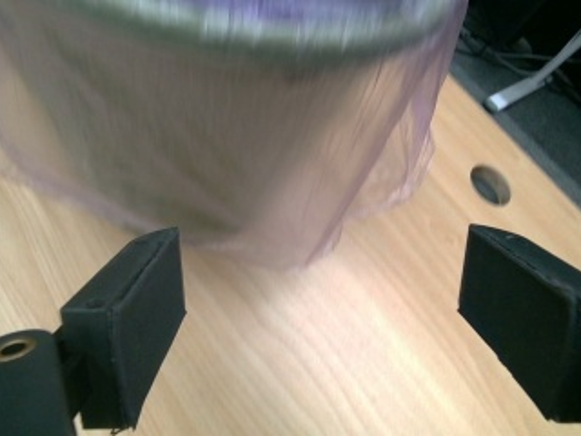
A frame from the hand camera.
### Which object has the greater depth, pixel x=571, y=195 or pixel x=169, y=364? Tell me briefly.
My answer is pixel x=571, y=195.

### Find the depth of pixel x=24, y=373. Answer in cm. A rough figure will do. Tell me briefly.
About 5 centimeters from the camera.

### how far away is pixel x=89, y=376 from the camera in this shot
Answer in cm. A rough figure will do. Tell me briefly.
It's 6 centimeters away.

